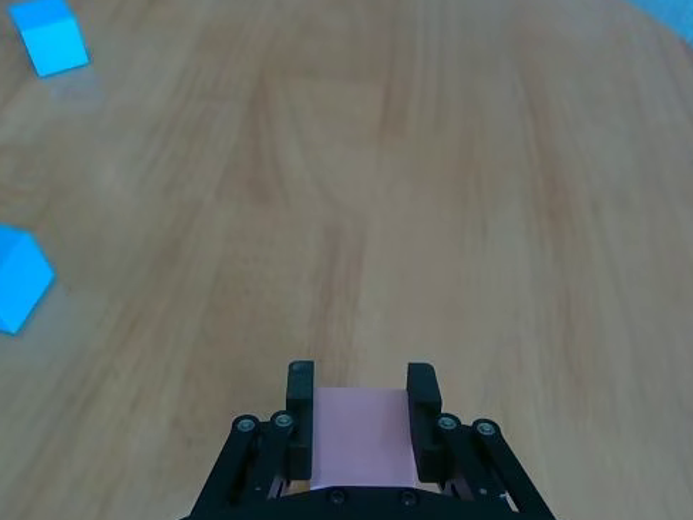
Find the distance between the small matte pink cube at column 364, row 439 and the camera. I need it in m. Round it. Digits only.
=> 0.16
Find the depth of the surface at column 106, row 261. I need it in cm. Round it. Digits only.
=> 25
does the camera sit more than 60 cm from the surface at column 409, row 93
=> No
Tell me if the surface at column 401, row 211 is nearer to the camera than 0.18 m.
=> No
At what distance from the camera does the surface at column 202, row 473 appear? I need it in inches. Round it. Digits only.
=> 8
